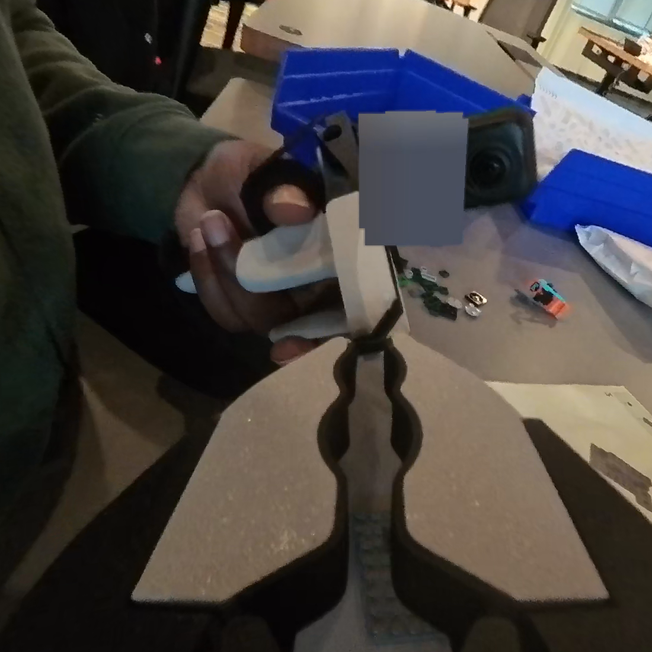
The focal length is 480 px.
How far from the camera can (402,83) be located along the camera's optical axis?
0.73 m

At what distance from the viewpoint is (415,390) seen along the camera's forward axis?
10.2 cm

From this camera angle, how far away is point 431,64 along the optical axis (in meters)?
0.71

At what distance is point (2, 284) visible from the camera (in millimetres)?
198

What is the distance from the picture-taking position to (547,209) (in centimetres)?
61.9

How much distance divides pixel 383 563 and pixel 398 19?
1344 mm

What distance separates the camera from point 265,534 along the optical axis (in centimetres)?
7.1

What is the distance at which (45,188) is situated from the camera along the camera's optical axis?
0.23 m

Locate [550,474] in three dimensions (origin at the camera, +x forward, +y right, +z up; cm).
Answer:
(7.7, 3.9, -2.6)

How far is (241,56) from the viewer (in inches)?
60.64

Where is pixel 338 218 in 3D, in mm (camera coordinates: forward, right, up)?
(166, 5, 35)

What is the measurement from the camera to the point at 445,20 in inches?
59.03

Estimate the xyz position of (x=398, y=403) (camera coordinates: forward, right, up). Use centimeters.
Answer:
(9.9, 1.6, -1.7)

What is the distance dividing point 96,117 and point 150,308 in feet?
0.36

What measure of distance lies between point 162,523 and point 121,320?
0.25 metres

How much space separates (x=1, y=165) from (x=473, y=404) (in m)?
0.20
